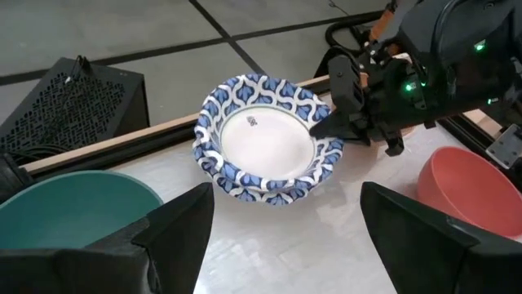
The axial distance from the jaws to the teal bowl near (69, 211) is 13.7 centimetres.
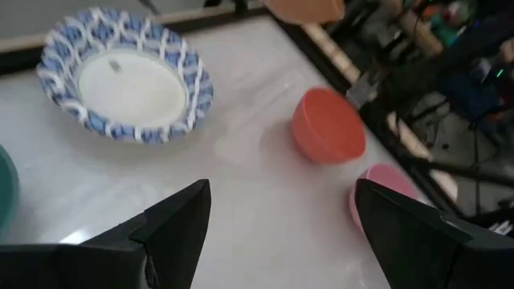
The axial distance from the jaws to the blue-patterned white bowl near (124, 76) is 27.9 centimetres.
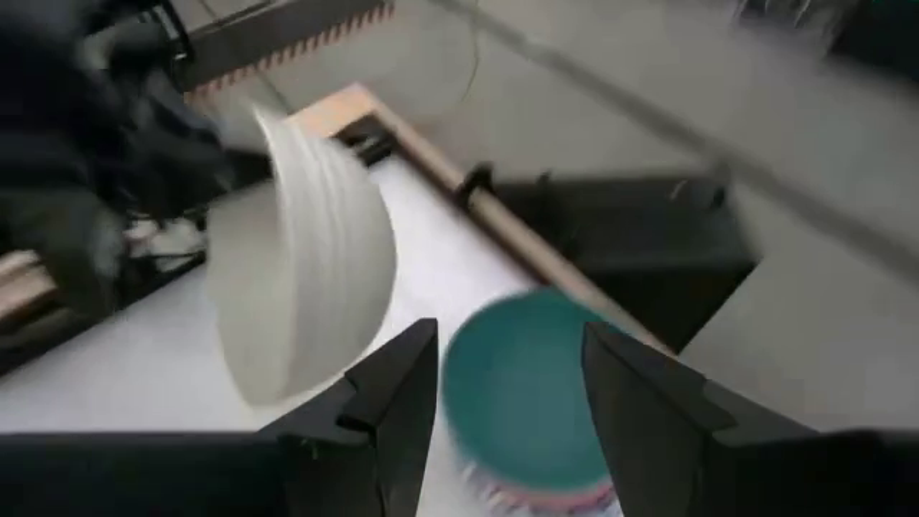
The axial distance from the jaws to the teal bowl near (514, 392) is 22.0 centimetres.
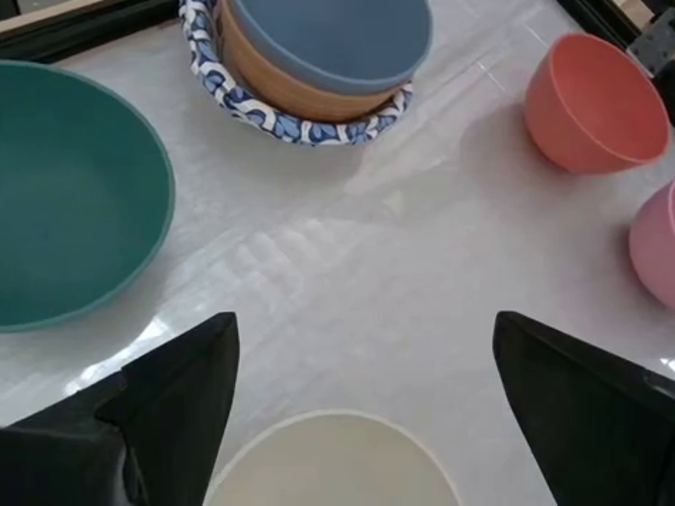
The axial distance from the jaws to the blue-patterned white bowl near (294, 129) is 24.7 centimetres.
